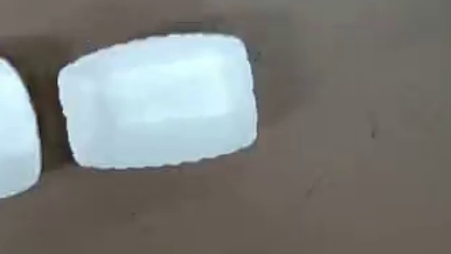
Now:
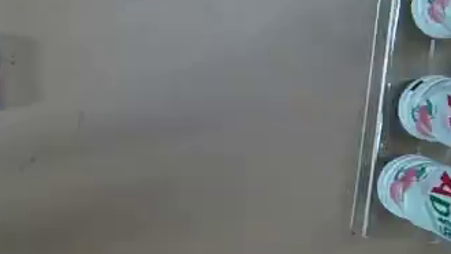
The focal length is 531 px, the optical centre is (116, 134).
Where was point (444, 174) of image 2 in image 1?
out of view
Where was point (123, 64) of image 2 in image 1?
[449, 32]
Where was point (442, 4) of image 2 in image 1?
out of view
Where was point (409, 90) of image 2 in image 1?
out of view
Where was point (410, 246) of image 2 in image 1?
out of view
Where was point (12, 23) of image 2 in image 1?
out of view
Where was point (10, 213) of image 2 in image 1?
out of view
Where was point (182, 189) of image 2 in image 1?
out of view
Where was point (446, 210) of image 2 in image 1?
out of view
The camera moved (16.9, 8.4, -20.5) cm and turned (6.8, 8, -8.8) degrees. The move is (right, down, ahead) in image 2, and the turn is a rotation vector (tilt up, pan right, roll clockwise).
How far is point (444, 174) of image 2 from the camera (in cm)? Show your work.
Same point in image 1: out of view, so can't triangulate
Depth by eye ≈ 47.4 cm
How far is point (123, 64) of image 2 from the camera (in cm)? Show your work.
Same point in image 1: (449, 32)
Lens distortion: small
With the camera's turn undone = (449, 32) rotated by (-6.8, -8, 8.8) degrees = (357, 143)
Parallax in x = 357 − 123 = 234 px
Pixels from centre = 357 − 116 = 241 px
Depth = (focal length × move right − pixels from centre × move ahead) / parallax = (531 × 16.9 − 241 × (-20.5)) / 234 = (8973.9 − (-4940.5)) / 234 = 13914.4 / 234 = 59.5 cm
